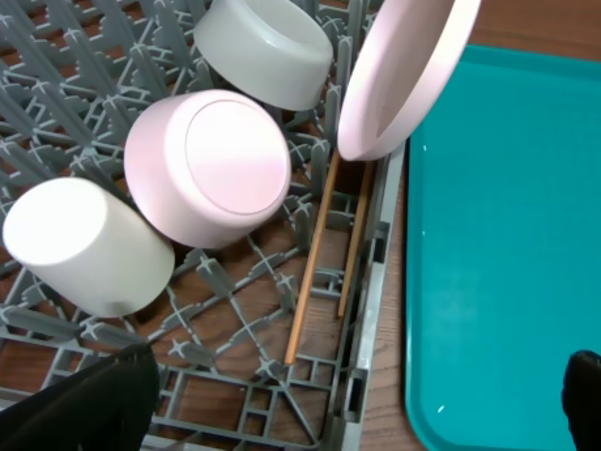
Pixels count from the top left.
1. How long is the white cup at <85, 246> in reality? Answer in cm. Tell me briefly.
I'd put the white cup at <85, 246> at 10.3 cm.
2. Where along the depth axis is the white cup at <85, 246>, counting from the camera? Answer in cm. Tell me briefly.
The camera is 23.9 cm from the white cup at <85, 246>.
3. Check whether the width of the white cup at <85, 246> is under 3 cm. Return a boolean.
false
